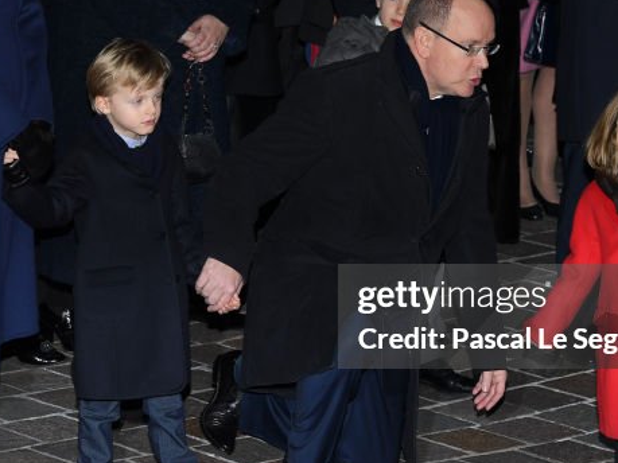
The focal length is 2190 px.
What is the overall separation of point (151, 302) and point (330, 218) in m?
0.70

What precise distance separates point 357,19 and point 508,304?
206cm

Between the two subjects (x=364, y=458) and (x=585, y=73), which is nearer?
(x=364, y=458)

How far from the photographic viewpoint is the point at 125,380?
640cm

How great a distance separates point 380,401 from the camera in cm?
693

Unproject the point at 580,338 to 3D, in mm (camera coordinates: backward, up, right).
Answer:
(-8720, -421, 1071)

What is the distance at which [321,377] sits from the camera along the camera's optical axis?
22.4ft

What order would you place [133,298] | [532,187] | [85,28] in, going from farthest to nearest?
[532,187] → [85,28] → [133,298]

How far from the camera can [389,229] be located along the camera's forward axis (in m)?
6.80

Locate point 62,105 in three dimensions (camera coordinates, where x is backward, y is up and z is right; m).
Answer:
(-7.99, 0.46, -0.90)

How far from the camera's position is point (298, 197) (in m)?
6.87

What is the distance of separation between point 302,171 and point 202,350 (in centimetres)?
187

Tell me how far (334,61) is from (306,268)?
0.82 meters

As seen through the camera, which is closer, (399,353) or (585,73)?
(399,353)

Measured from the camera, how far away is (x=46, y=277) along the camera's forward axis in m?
8.31

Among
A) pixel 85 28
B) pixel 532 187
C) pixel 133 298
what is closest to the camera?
pixel 133 298

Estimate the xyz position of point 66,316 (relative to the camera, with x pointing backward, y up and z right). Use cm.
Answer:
(-842, -33, -93)

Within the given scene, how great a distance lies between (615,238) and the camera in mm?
6587

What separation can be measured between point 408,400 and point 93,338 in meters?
1.11

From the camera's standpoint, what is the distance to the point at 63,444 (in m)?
7.31

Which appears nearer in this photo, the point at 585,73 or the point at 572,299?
the point at 572,299

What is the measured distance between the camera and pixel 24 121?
6.03 metres

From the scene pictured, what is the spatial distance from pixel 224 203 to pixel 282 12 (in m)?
3.01
